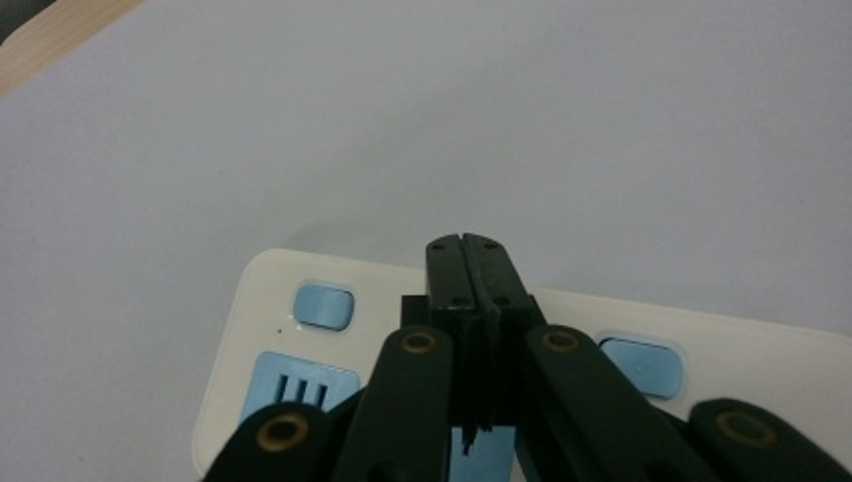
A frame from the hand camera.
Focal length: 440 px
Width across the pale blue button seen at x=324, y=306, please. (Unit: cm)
1.2
